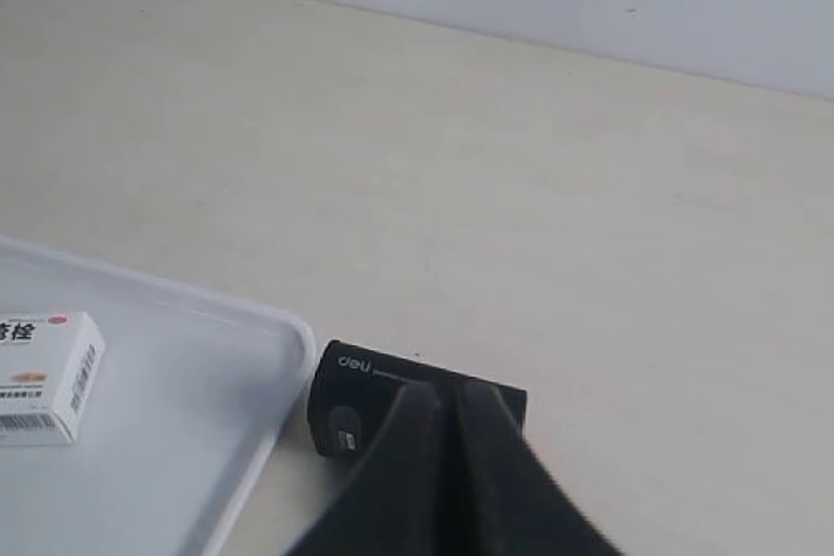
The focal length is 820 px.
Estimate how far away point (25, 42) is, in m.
0.657
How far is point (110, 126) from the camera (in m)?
0.580
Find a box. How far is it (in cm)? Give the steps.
Location: (2, 377)
Endpoints: (9, 315), (11, 445)
Apparent size = √((11 − 9)² + (445 − 315)²) = 130 px
Physical size ≈ 6.4 cm
Distance = focal length × physical size ÷ apparent size = 820 × 6.4 ÷ 130 = 40.4 cm
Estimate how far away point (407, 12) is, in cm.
67.6
